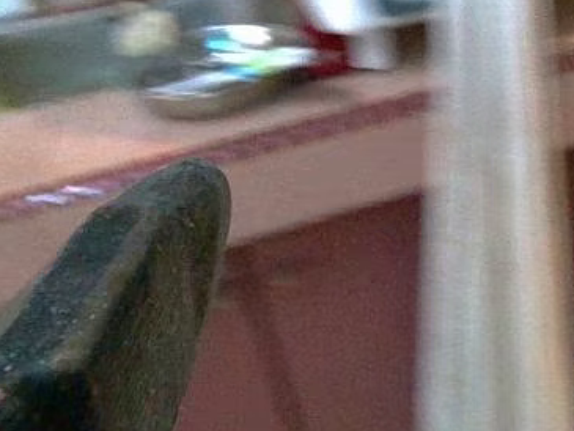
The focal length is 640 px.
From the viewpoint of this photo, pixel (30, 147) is 48.5cm away.
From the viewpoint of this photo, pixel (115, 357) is 6.6cm away.
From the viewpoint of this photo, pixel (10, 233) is 42.8cm away.
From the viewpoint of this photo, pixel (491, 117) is 40.1cm away.
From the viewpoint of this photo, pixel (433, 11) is 42.0cm away.
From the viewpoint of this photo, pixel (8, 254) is 43.6cm away.
